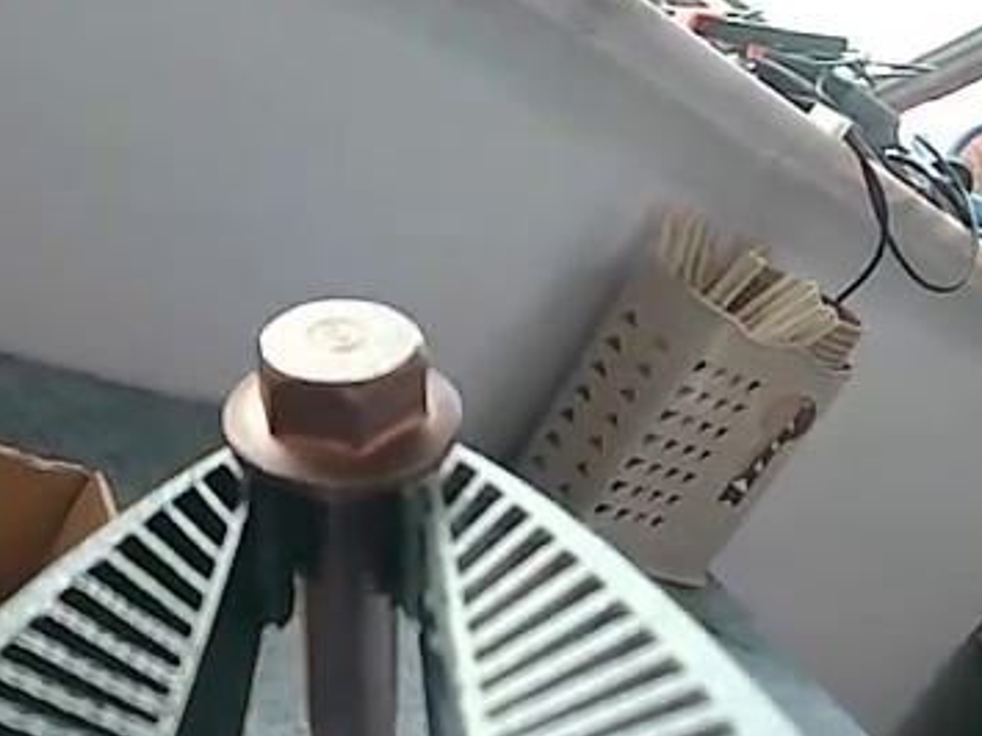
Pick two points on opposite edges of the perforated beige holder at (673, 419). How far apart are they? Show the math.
Real span ~ 12.0 cm
Edges: (577, 363), (767, 482)
Span in the image = sqrt((767 - 577)**2 + (482 - 363)**2) = 224 px
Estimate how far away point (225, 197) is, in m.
0.53
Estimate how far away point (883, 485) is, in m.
0.80
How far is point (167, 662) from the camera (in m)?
0.10
